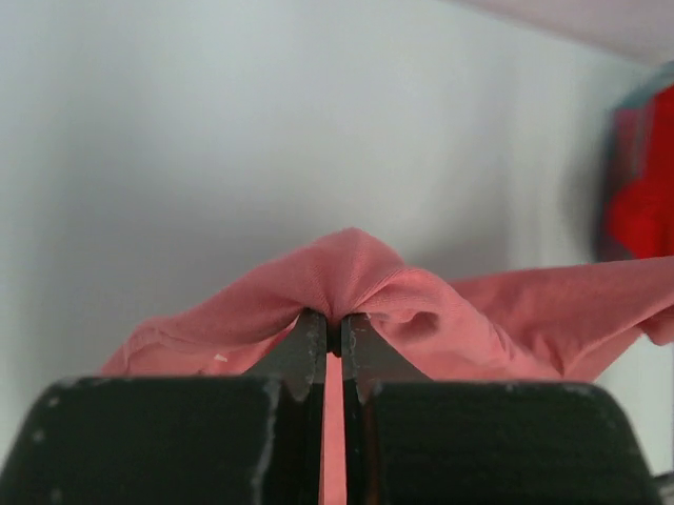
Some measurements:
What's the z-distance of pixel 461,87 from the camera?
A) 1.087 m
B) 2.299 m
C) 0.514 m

C)

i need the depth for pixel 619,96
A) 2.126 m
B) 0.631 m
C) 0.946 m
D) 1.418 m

B)

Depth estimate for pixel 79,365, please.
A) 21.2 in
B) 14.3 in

B)

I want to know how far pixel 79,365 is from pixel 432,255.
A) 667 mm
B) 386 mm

B)

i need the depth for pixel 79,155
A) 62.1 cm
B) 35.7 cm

B)

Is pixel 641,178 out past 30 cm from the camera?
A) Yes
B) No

A)

